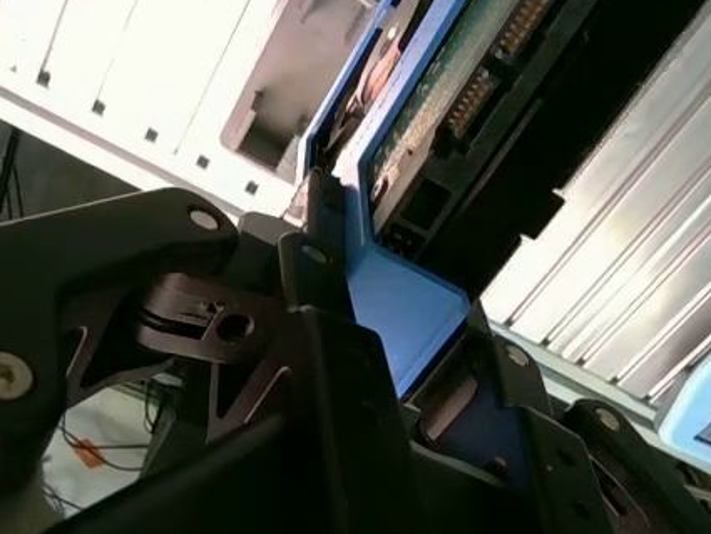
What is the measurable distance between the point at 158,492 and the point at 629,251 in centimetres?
51.3

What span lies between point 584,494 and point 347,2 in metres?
0.381

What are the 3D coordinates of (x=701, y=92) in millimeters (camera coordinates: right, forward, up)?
(236, 463, 119)

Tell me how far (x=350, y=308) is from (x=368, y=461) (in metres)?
0.037

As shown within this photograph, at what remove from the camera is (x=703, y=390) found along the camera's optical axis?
0.535m

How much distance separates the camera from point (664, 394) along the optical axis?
0.590m

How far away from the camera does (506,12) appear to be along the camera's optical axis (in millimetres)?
115

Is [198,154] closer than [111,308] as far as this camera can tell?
No

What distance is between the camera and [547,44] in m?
0.112

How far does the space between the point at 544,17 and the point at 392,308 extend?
58 millimetres

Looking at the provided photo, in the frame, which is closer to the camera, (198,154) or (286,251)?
(286,251)

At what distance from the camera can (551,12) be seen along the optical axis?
0.362ft

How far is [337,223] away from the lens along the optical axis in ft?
0.462

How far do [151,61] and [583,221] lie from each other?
1.087 feet

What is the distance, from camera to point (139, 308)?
101mm

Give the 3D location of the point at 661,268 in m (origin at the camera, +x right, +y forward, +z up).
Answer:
(0.242, 0.530, -0.002)

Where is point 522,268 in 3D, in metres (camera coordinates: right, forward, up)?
(0.131, 0.526, -0.002)

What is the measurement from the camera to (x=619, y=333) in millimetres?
558

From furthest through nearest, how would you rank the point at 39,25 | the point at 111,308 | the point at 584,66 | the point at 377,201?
the point at 39,25
the point at 377,201
the point at 584,66
the point at 111,308

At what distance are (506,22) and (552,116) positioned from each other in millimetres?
18

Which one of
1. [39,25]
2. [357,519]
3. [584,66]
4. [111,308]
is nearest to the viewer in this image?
[357,519]

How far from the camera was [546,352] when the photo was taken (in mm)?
564

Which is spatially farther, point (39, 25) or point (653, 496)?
point (39, 25)
